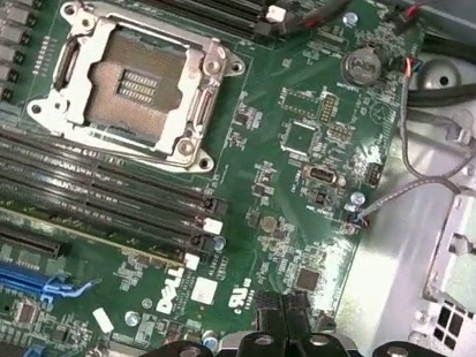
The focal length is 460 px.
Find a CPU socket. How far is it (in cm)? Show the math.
Location: (136, 78)
Edges: (58, 61), (211, 111)
Apparent size = √((211 - 58)² + (111 - 61)²) = 161 px
Real size ≈ 8.4 cm
Distance from the camera = focal length · real size / apparent size = 460 · 8.4 / 161 = 24.0 cm
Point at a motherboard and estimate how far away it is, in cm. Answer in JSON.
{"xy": [126, 159], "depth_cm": 24.7}
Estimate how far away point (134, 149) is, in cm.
24.7
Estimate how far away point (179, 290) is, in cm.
25.1
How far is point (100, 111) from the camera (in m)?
0.24
